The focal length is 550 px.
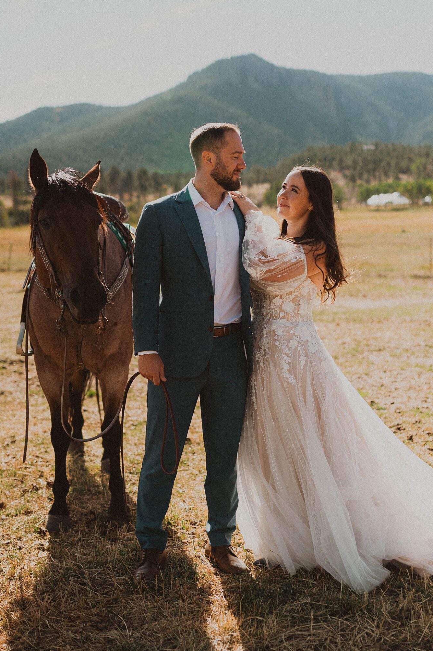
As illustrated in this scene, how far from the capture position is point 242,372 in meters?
3.27

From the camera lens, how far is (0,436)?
5.83 meters

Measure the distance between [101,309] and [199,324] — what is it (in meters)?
0.70

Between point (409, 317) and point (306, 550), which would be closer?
point (306, 550)

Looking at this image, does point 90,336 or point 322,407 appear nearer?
point 322,407

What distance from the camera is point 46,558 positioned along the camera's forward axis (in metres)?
3.58

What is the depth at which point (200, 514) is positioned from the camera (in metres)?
4.07

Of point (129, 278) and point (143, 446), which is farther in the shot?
point (143, 446)

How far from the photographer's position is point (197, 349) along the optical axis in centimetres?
303

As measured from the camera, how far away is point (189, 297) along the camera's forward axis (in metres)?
3.00

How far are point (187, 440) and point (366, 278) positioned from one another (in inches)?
573

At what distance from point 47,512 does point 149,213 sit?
259 cm

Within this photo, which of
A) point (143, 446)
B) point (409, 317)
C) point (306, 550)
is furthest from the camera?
point (409, 317)

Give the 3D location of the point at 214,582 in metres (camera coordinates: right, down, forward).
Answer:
(-0.01, 1.52, 3.21)

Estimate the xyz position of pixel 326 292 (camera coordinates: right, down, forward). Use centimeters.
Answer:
(70, -21, 345)

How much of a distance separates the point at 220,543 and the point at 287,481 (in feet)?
1.99

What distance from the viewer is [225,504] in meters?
3.34

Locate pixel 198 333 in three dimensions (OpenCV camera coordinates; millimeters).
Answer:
(-102, 46, 3019)

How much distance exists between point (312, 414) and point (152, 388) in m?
0.95

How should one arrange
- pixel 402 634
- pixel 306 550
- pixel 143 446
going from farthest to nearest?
pixel 143 446 > pixel 306 550 > pixel 402 634

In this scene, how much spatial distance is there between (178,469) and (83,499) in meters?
0.90

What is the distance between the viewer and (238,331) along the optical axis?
322 cm

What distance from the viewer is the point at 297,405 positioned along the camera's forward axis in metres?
3.20
